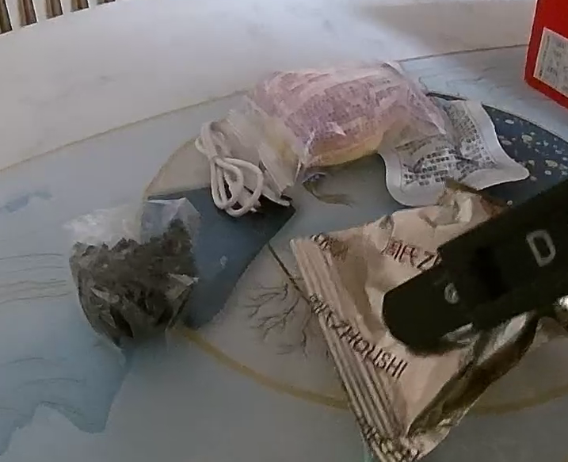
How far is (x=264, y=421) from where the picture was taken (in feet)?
0.596

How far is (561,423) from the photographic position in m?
0.172

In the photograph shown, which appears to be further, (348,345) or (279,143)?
(279,143)

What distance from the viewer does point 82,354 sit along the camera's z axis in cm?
20.8

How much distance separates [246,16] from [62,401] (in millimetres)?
407

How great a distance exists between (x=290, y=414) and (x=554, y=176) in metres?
0.200

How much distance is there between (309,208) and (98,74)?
241 mm

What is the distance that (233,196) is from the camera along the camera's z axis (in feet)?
0.876

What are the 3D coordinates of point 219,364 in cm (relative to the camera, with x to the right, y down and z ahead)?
(-2.3, 4.5, 20.2)

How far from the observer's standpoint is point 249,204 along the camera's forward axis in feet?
0.852

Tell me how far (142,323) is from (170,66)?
27.1 centimetres

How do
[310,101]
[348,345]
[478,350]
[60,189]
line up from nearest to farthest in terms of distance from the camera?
1. [478,350]
2. [348,345]
3. [310,101]
4. [60,189]

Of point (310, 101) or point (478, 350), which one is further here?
point (310, 101)

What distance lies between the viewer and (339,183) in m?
0.286

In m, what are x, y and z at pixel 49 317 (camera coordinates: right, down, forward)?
(-0.096, 0.031, 0.225)

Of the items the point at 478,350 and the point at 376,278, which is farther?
the point at 376,278

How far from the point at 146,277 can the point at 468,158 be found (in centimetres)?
17.0

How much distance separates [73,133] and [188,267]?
0.602ft

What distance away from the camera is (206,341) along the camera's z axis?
0.689 feet

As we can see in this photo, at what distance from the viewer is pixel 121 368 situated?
0.665ft

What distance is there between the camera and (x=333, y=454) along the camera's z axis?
170 mm

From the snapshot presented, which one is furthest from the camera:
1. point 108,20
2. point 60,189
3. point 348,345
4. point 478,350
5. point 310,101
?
point 108,20

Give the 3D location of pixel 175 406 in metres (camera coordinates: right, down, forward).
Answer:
(-0.037, 0.056, 0.188)
